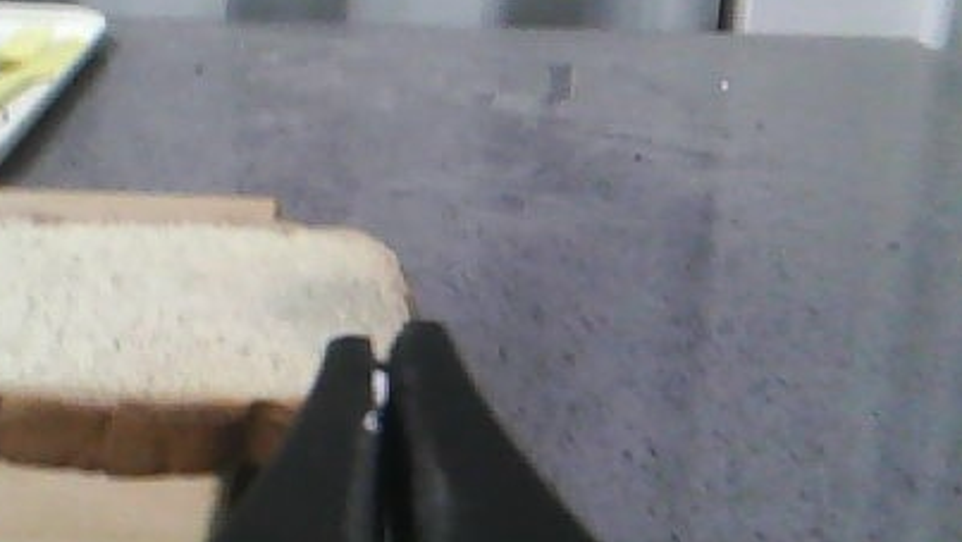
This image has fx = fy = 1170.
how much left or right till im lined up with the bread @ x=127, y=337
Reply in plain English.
About 2.7 inches to the left, I think.

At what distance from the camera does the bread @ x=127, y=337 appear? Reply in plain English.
About 11.8 inches.

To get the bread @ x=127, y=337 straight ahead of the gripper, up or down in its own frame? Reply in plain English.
Shift down.

